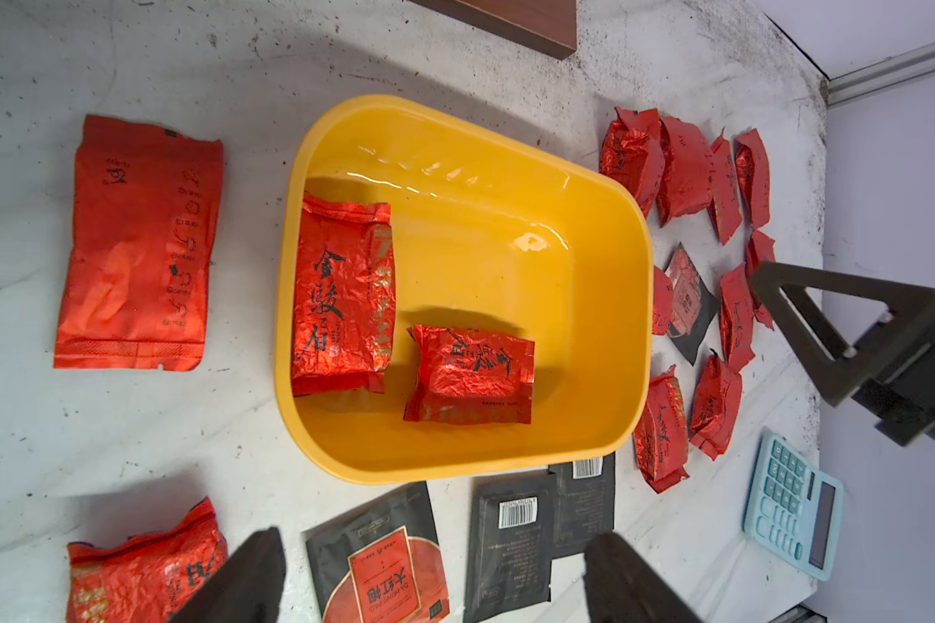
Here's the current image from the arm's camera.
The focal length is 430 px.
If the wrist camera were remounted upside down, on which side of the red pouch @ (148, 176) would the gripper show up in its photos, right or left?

Left.

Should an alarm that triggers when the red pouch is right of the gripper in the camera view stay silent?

Yes.

